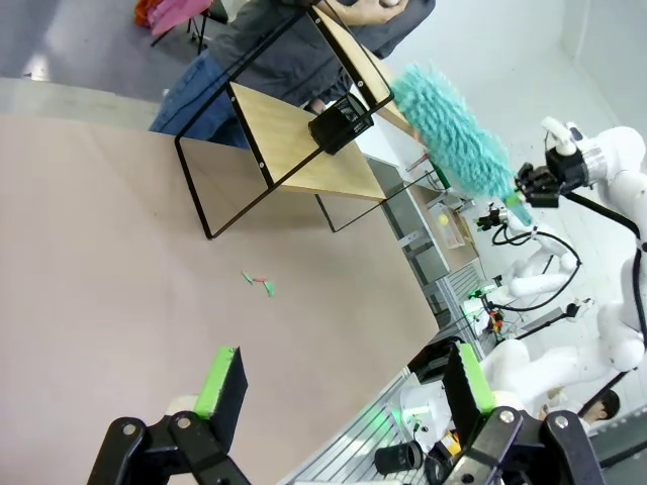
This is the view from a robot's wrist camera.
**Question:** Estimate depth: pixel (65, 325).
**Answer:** 33.3 cm

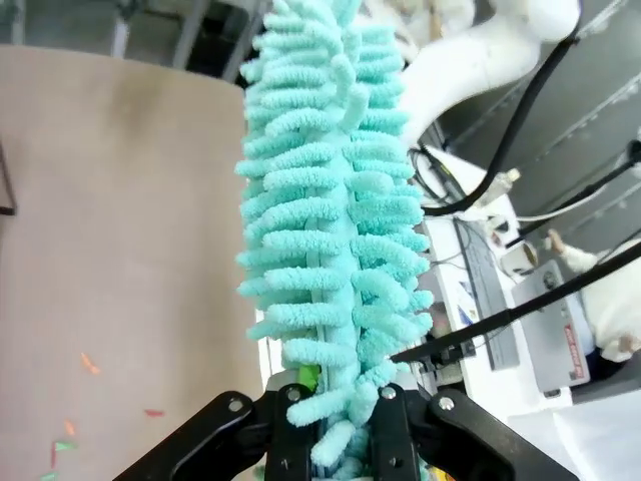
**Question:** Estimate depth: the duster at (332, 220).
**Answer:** 11.2 cm

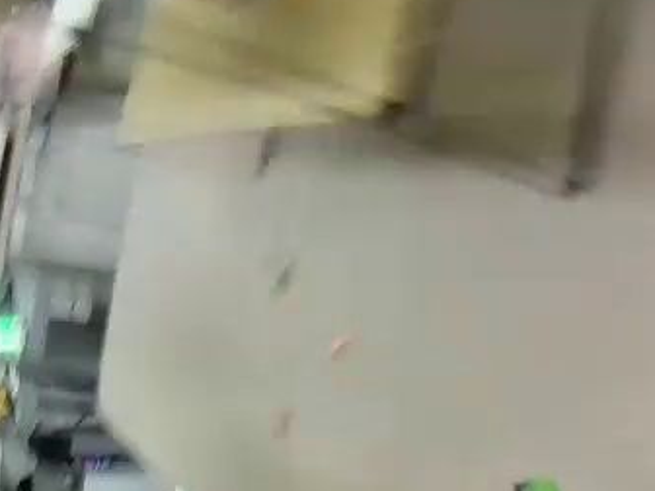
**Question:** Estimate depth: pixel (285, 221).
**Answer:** 68.1 cm

